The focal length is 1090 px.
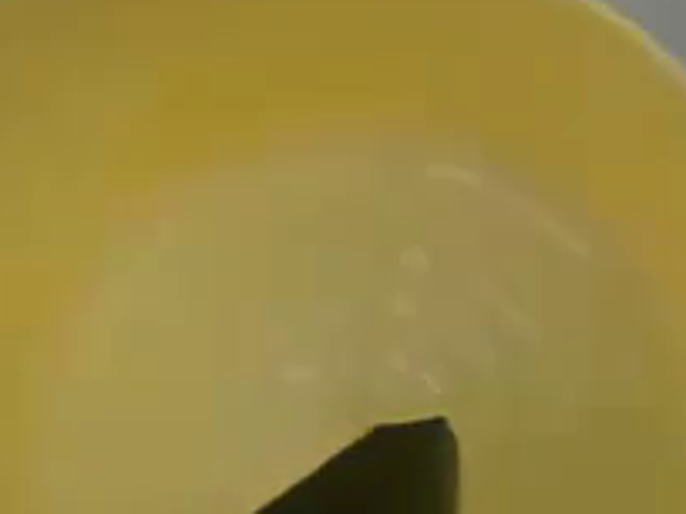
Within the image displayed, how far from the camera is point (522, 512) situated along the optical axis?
12.9cm

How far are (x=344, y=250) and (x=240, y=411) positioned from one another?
0.079ft

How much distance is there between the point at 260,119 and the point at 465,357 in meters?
0.037

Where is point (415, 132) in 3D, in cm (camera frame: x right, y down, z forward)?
(0.9, -1.4, 12.7)

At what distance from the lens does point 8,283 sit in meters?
0.132

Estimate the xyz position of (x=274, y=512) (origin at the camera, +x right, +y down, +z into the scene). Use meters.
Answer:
(-0.005, 0.019, 0.082)

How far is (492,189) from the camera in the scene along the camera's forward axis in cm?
12.8

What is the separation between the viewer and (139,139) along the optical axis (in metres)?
0.127

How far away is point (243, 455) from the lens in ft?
0.456

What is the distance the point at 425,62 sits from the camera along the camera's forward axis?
0.118 metres

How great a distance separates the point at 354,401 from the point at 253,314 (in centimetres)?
1.6

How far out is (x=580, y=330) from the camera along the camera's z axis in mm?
126

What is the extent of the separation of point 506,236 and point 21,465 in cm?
6.4

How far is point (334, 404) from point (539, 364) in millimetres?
26

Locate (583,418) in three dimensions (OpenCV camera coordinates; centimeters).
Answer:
(2.9, 1.9, 12.6)

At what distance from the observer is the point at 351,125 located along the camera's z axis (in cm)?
12.8

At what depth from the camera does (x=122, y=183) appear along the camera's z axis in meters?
0.130
